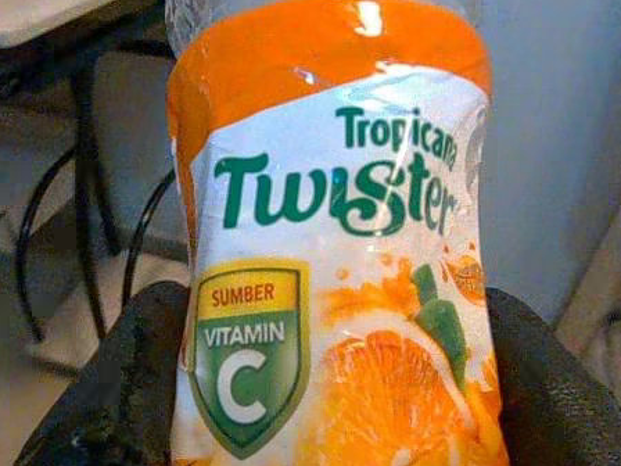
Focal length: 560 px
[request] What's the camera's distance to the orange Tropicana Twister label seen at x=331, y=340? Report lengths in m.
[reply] 0.065 meters
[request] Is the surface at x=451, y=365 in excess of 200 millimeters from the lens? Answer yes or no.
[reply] no
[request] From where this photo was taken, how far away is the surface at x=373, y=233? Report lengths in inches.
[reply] 2.8 inches
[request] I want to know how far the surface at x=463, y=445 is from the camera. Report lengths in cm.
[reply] 6.5 centimeters
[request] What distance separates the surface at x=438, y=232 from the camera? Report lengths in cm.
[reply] 7.5 centimeters
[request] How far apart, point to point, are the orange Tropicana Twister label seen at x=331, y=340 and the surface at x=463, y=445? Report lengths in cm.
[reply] 1.9 centimeters
